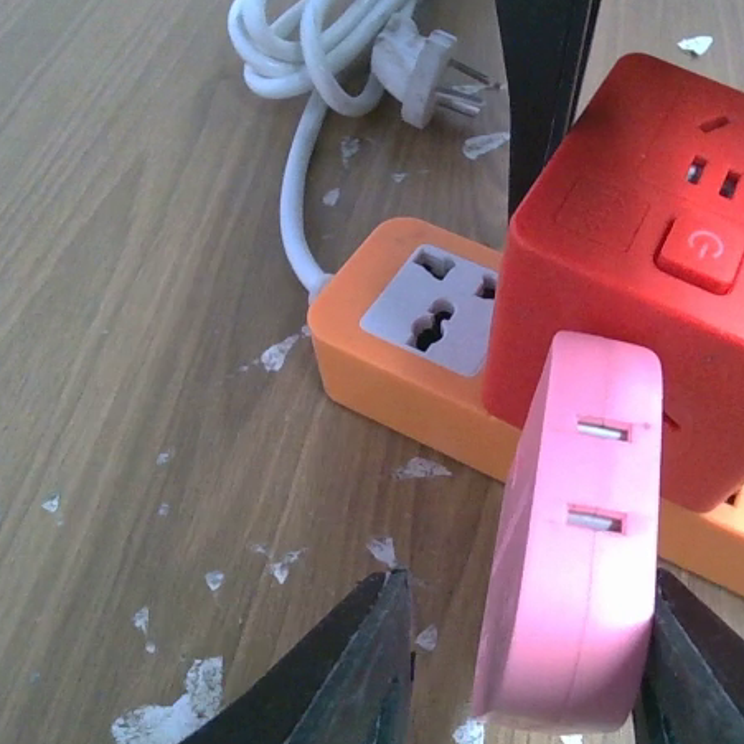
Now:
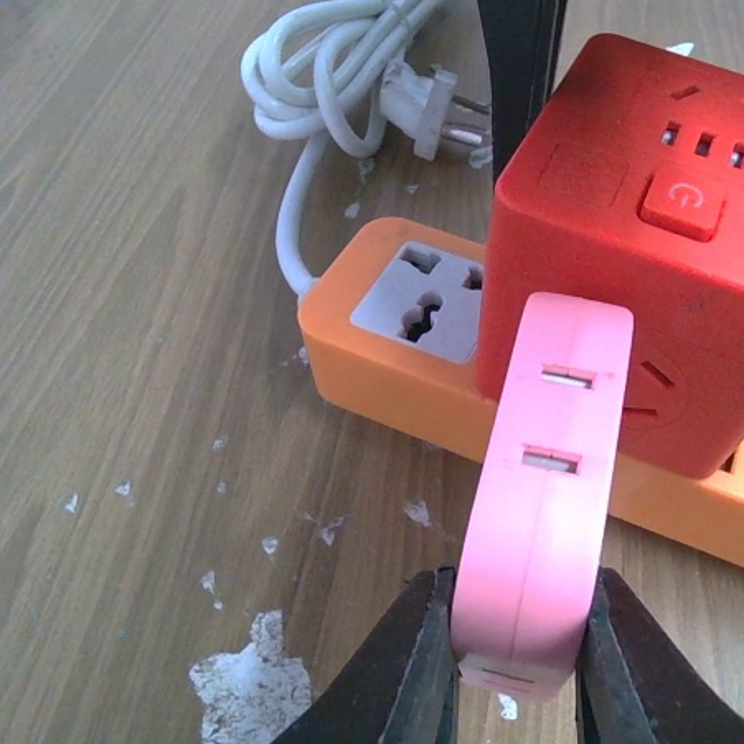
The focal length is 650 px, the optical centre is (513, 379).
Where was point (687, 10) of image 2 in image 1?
[707, 1]
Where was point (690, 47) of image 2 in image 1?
[708, 41]
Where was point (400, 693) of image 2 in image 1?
on the gripper
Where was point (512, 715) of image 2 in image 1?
out of view
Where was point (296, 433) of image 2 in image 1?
[252, 450]
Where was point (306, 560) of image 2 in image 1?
[253, 599]
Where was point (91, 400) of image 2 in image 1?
[21, 397]
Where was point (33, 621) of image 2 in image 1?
out of view
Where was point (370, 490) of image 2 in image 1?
[331, 522]
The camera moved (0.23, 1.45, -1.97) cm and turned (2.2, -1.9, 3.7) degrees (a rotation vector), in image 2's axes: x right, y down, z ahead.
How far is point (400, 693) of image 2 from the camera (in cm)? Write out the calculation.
Same point in image 1: it moves with the camera, so can't triangulate
Depth ≈ 6.3 cm
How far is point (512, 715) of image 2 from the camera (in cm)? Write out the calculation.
Same point in image 1: out of view, so can't triangulate
Depth ≈ 15.8 cm
